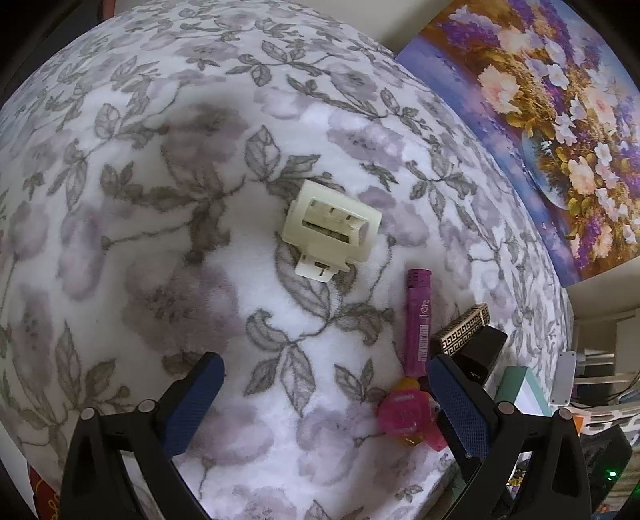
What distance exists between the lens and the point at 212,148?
138mm

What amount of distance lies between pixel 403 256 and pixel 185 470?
21.7cm

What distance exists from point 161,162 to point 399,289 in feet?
0.635

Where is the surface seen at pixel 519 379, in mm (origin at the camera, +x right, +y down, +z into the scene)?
(220, 109, 195)

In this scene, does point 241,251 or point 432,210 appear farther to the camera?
point 432,210

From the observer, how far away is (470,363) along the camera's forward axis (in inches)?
6.31

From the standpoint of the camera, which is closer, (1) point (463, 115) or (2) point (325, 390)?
(2) point (325, 390)

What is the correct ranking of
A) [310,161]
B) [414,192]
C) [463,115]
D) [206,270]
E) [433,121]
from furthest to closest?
[463,115], [433,121], [414,192], [310,161], [206,270]

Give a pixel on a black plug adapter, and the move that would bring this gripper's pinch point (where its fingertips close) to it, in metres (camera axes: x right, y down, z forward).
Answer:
[478,352], offset (0.123, 0.022, 0.032)

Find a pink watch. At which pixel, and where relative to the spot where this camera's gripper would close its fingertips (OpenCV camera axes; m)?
(404, 414), offset (0.049, 0.045, -0.003)

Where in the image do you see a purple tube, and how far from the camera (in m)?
[418, 320], 0.167 m

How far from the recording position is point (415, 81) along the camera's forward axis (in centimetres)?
26.3

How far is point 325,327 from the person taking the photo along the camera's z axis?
0.494 feet

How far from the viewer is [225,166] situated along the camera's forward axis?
0.141m

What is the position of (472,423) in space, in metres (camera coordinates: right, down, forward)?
(0.053, 0.050, 0.065)

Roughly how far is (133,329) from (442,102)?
1.513 ft

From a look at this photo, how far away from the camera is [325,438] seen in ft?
0.450

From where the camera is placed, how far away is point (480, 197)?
0.234 meters

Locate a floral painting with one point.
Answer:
(532,116)

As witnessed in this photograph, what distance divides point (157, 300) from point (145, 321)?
14mm

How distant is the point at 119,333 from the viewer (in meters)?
0.101
